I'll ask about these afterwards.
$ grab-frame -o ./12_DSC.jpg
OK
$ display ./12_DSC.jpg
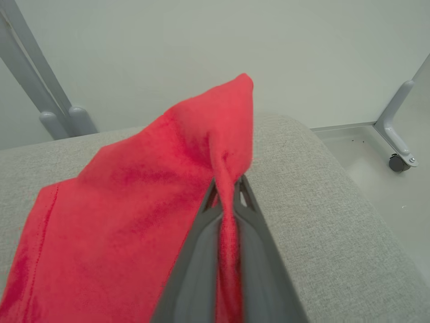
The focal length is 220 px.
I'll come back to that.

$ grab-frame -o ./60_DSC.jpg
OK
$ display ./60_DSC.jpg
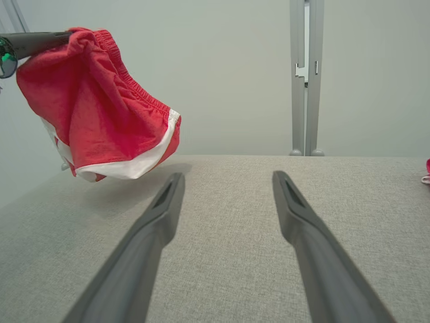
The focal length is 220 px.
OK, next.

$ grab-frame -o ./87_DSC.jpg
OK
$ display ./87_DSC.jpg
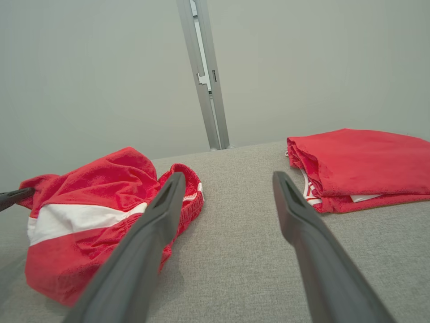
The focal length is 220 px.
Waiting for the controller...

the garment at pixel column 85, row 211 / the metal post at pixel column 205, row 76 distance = 597 millimeters
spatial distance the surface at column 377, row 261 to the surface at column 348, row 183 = 92 millimeters
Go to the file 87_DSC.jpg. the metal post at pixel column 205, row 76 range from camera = 707 millimeters
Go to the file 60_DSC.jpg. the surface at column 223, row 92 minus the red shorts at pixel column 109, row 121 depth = 384 millimeters
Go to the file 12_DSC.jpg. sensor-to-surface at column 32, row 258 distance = 170 millimeters
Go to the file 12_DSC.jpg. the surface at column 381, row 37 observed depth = 604 millimeters
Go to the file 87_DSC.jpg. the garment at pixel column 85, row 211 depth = 211 millimeters
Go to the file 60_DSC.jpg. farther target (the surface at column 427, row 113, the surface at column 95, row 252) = The surface at column 427, row 113
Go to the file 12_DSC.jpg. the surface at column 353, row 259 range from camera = 203 millimeters
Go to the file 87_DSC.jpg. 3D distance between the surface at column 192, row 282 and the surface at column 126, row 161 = 179 millimeters
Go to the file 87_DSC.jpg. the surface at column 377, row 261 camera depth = 206 millimeters
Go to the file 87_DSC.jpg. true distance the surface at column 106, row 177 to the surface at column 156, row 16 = 566 millimeters
